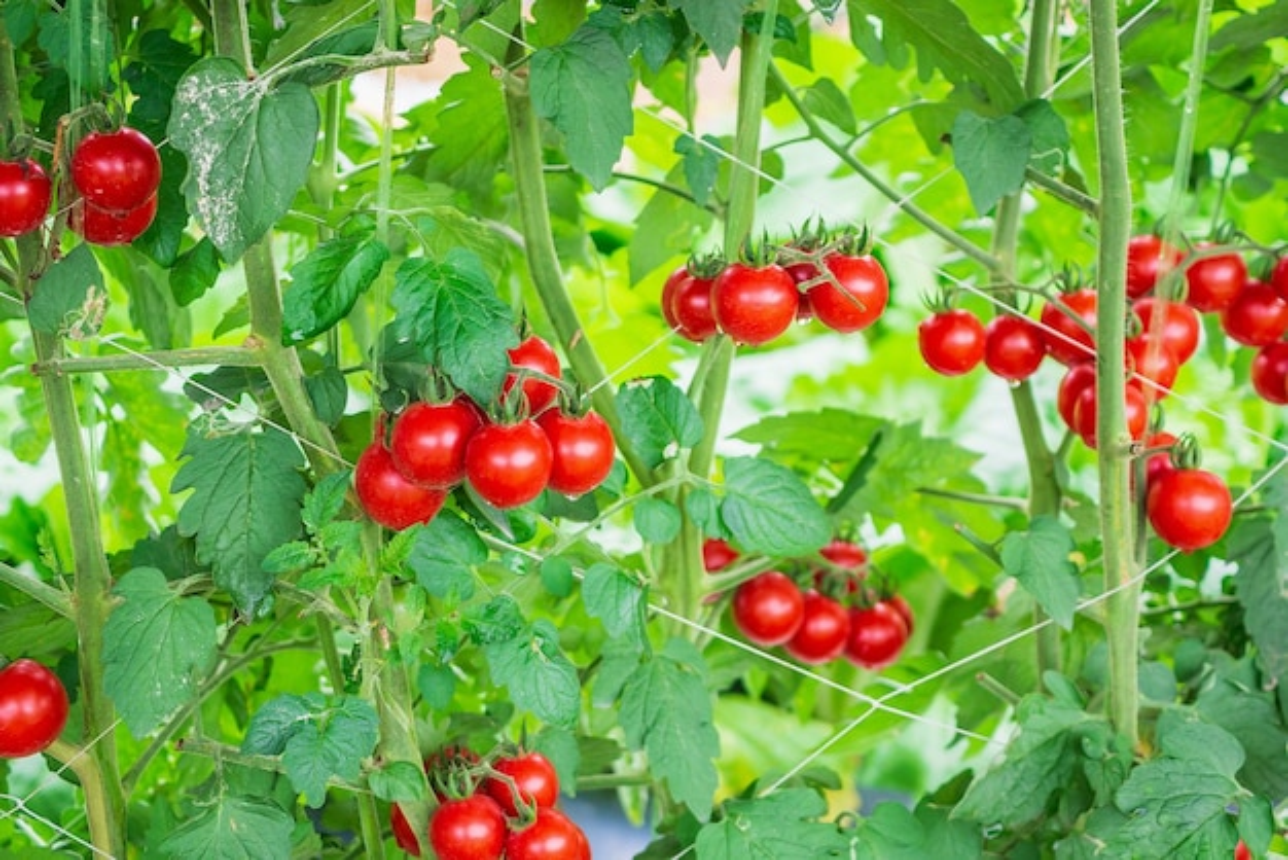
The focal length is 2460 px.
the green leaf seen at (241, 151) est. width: 0.046 m
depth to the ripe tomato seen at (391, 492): 0.842 m
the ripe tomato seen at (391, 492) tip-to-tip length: 0.031 m
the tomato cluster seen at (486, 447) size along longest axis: 0.085 m
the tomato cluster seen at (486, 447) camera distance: 0.816 m
